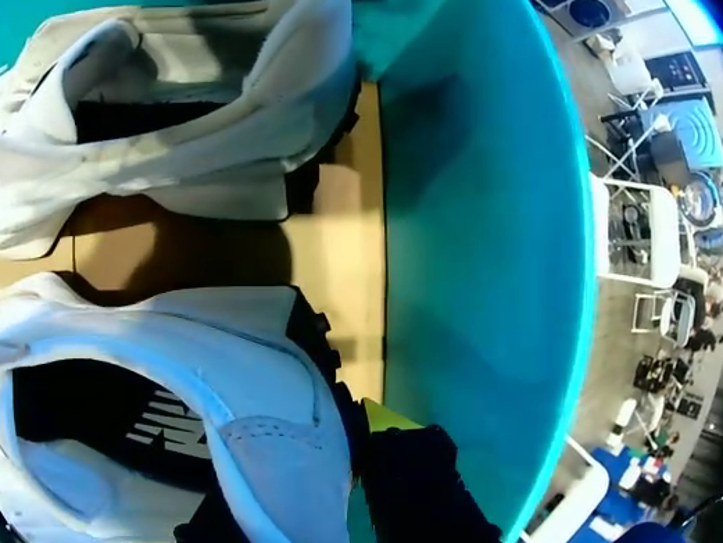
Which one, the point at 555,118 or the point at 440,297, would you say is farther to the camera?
the point at 440,297

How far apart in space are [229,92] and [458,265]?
0.137 m

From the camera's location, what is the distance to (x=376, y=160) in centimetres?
18.5

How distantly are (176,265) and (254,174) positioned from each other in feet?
0.256

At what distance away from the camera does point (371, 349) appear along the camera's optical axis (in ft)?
0.619

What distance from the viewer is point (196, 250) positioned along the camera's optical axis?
150mm

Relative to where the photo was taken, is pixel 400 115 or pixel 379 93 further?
pixel 379 93

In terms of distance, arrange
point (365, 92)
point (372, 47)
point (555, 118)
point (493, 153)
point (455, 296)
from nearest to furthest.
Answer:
point (555, 118) < point (493, 153) < point (455, 296) < point (372, 47) < point (365, 92)

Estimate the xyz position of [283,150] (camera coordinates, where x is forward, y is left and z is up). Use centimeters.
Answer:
(10.2, 2.9, 4.6)

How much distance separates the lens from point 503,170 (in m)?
0.094

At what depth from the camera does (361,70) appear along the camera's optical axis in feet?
0.561

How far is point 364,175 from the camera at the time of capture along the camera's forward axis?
0.600 feet

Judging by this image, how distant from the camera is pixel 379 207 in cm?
18.7

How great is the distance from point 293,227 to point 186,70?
111mm

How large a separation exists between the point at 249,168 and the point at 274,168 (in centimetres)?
1.1

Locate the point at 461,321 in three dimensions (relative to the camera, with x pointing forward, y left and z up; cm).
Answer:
(12.0, -4.3, -2.1)

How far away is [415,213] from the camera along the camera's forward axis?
15.5cm
